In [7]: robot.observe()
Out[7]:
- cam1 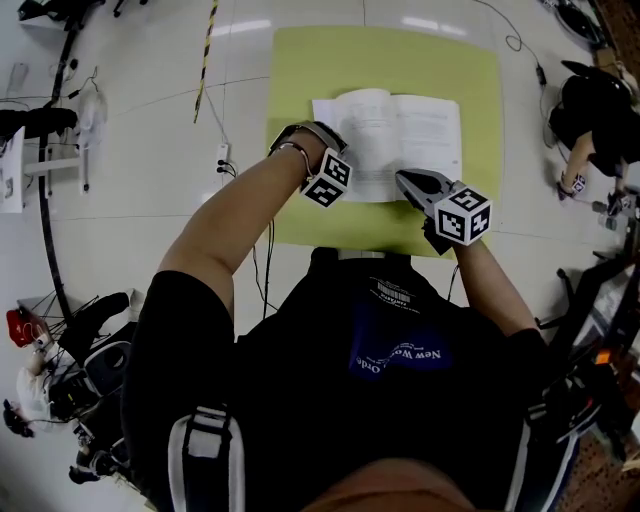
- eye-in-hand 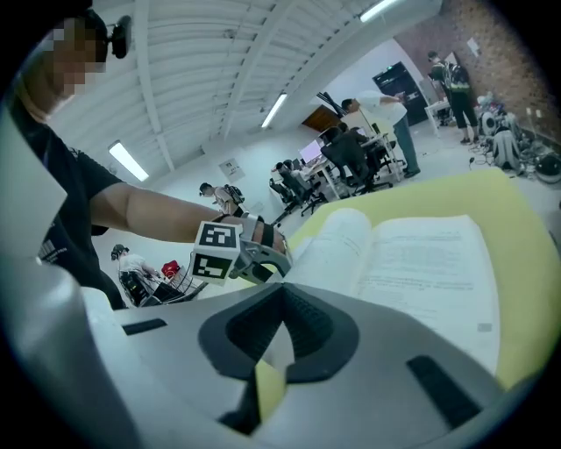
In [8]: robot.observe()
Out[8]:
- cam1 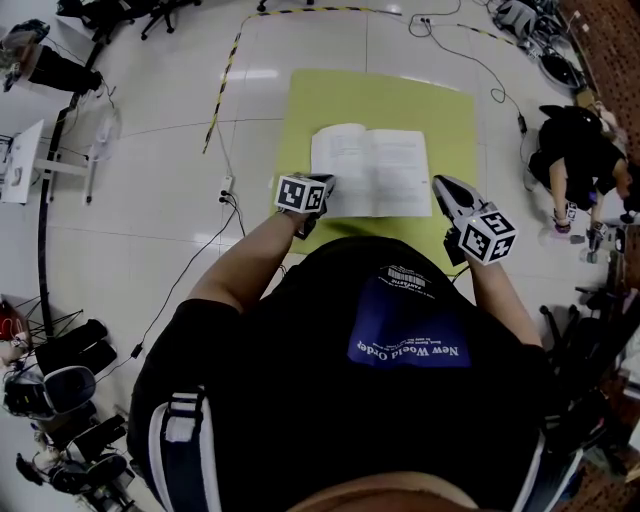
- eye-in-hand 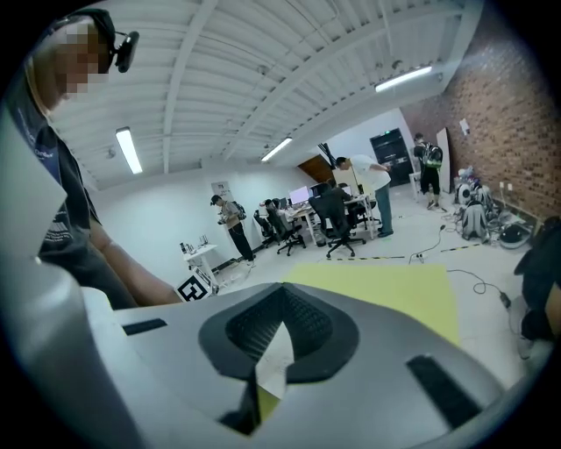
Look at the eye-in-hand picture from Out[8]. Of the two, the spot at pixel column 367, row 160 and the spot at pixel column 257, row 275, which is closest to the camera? spot at pixel column 367, row 160
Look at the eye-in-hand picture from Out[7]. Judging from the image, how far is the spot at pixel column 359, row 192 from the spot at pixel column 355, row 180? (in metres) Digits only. 0.51
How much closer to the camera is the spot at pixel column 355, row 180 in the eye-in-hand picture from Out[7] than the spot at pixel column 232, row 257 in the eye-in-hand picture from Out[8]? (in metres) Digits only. 1.83
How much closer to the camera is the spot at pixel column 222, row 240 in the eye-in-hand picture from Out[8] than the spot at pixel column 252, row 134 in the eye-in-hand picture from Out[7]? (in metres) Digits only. 0.49
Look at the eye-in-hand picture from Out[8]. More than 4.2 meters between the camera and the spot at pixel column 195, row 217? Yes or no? No.
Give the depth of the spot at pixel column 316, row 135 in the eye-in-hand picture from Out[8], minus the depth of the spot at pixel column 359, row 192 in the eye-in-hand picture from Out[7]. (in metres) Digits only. 1.57
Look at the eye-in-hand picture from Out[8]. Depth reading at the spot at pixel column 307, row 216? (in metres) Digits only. 2.64
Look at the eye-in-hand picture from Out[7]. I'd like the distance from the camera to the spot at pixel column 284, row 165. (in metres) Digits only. 2.50
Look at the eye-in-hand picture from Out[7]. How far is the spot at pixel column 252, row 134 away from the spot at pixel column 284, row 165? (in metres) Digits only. 2.29
